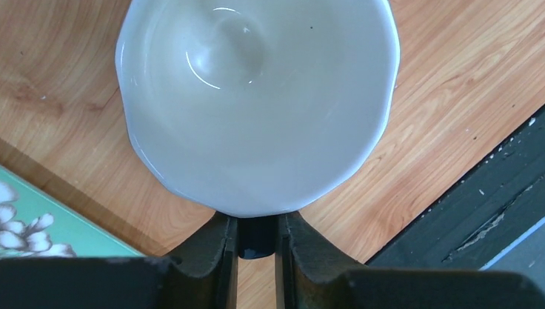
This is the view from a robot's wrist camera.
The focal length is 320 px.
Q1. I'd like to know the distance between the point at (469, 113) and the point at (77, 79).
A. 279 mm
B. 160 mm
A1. A.

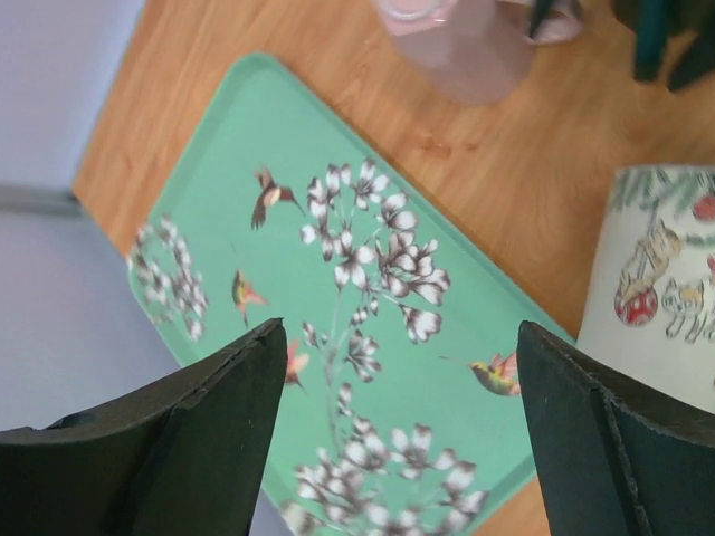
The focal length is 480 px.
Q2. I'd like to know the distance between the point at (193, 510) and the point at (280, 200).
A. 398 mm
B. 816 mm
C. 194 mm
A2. A.

